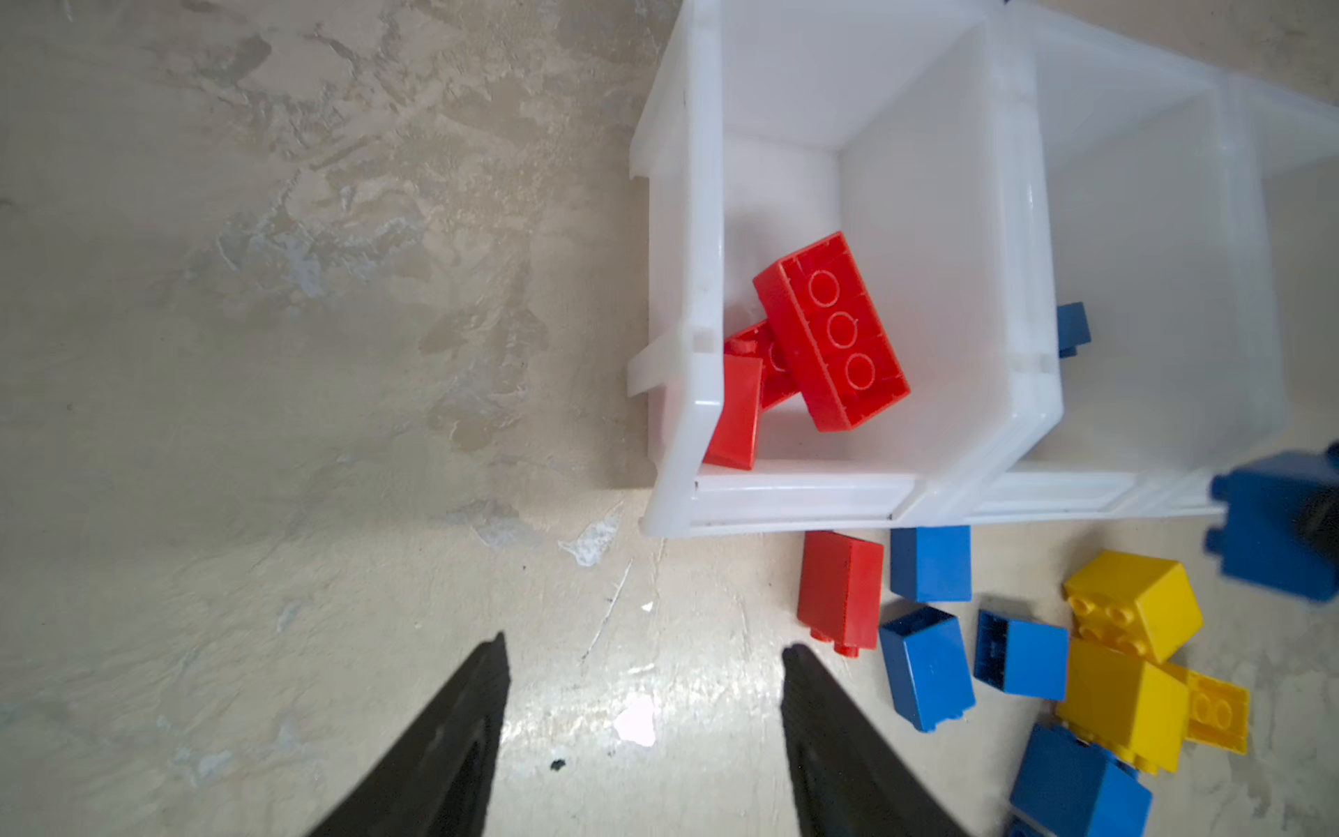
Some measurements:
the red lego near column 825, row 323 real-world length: 64 mm
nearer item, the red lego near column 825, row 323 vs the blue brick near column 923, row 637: The red lego
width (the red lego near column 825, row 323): 38 mm
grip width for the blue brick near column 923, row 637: 36 mm
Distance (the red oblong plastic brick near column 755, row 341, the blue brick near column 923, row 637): 146 mm
